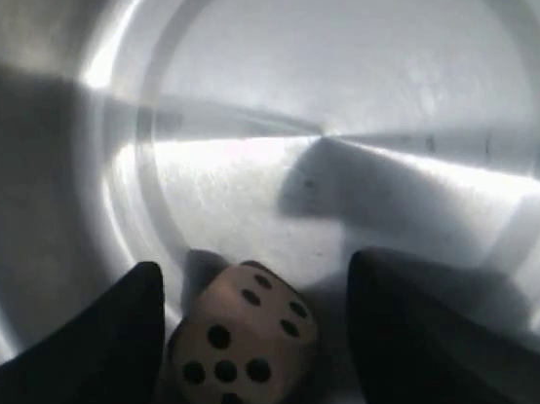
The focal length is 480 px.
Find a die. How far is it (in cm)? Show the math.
Pixel: (244, 345)
Endpoints: (193, 305), (291, 390)
Size in pixels = √((291 − 193)² + (390 − 305)²) = 130 px
True size ≈ 2.9 cm
Depth = focal length × true size ÷ size in pixels = 480 × 2.9 ÷ 130 = 10.7 cm
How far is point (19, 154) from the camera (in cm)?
13.0
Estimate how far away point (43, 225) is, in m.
0.132
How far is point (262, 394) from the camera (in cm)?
10.5
